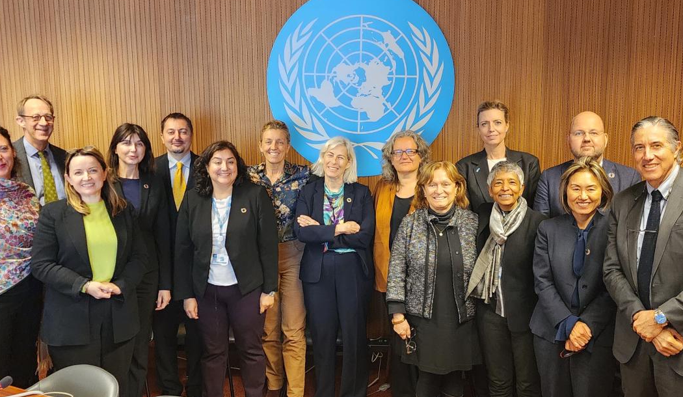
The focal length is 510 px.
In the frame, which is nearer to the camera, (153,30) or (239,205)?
(239,205)

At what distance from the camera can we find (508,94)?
3869 mm

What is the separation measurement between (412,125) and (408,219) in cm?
135

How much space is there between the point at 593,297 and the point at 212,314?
2.10 m

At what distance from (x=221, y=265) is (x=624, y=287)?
210 cm

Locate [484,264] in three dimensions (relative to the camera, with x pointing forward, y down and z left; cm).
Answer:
(262, 34, -75)

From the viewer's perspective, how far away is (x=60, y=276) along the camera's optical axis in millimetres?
2566

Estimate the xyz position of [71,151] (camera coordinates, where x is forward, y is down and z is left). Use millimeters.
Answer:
(2678, -245, 1408)

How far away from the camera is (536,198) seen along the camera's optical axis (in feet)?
9.77

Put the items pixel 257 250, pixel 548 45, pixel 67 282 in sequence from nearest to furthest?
pixel 67 282 → pixel 257 250 → pixel 548 45

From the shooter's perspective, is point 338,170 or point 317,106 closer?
point 338,170

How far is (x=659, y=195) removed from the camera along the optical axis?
2154 mm

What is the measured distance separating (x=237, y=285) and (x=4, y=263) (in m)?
1.26

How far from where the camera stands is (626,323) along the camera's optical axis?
2.21 meters

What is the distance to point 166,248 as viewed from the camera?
10.4 ft

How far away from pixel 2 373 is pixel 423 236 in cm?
248

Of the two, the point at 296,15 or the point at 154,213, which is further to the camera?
the point at 296,15

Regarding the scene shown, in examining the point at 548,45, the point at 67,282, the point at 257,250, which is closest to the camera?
the point at 67,282

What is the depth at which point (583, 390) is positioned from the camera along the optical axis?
2378 mm

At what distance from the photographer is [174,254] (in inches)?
123

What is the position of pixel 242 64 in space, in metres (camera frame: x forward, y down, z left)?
(4.05, -1.06, 0.79)

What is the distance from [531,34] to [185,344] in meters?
3.42

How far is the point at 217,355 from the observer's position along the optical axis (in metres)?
3.12
